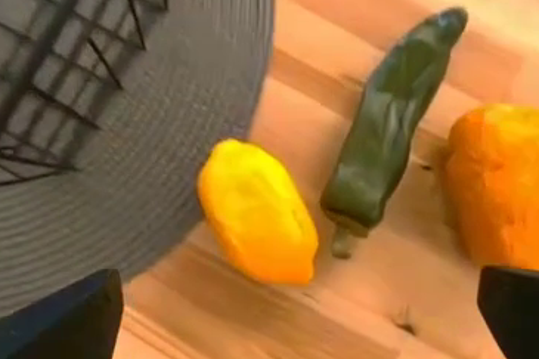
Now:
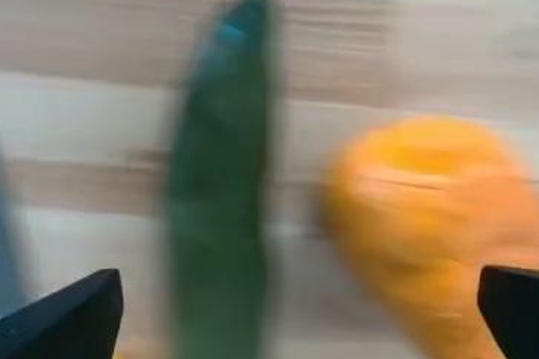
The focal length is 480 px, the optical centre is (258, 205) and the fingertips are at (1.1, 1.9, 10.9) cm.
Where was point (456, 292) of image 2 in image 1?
[521, 185]
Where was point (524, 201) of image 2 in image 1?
out of view
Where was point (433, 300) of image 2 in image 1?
[505, 187]
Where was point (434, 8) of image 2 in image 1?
out of view
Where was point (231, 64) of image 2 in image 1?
[432, 37]
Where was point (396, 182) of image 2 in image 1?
[500, 118]
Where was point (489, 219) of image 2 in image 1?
out of view
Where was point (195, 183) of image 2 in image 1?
[391, 88]
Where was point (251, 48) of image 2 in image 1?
[447, 33]
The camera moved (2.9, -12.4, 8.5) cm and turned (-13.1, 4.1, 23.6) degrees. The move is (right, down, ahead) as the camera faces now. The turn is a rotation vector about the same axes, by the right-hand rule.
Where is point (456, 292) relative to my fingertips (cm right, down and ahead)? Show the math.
In image 1: (521, 185)
Lens distortion: small
With the camera's turn undone = (521, 185) rotated by (13.1, -4.1, -23.6) degrees = (440, -24)
Disparity in y = -24 − 292 = -316 px
Pixels from centre = -24 − 205 = -229 px
Depth = (focal length × move down − pixels from centre × move ahead) ÷ disparity = (480 × (-12.4) − (-229) × 8.5) ÷ (-316) = (-5952 − (-1946.5)) ÷ (-316) = -4005.5 ÷ (-316) = 12.7 cm
Right of the camera = (x − centre x) × depth ÷ focal length = (456 − 258) × 12.7 ÷ 480 = 5.2 cm
Down from the camera = (y − centre y) × depth ÷ focal length = (292 − 205) × 12.7 ÷ 480 = 2.3 cm
Offset = (right, down, depth) − fingertips = (5.2, 2.3, 12.7) − (1.1, 1.9, 10.9) = (4.1, 0.4, 1.8) cm
Between the fingers? no
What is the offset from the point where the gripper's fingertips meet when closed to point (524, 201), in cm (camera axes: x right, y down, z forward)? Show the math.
In image 1: out of view, so can't triangulate
Depth ≈ 13.5 cm
Right of the camera = (x − centre x) × depth ÷ focal length = (524 − 258) × 13.5 ÷ 480 = 7.5 cm
Down from the camera = (y − centre y) × depth ÷ focal length = (201 − 205) × 13.5 ÷ 480 = -0.1 cm
Offset = (right, down, depth) − fingertips = (7.5, -0.1, 13.5) − (1.1, 1.9, 10.9) = (6.4, -2.0, 2.6) cm
Between the fingers? no
